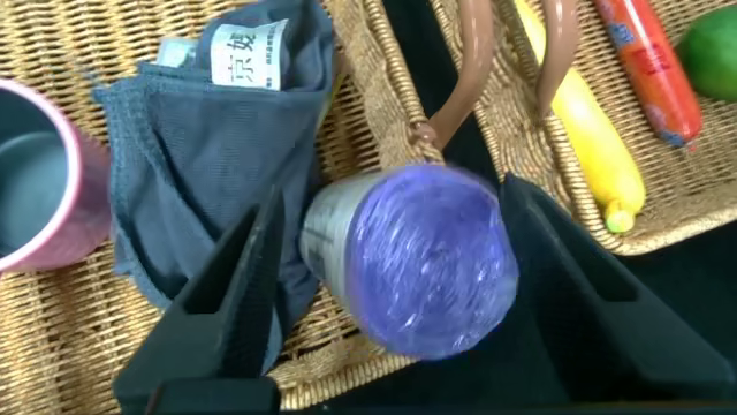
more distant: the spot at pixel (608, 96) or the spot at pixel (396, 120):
the spot at pixel (608, 96)
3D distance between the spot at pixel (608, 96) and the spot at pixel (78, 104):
14.4 in
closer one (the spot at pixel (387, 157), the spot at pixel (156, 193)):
the spot at pixel (156, 193)
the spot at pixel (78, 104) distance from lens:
8.8 in
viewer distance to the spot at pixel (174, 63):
8.6 in
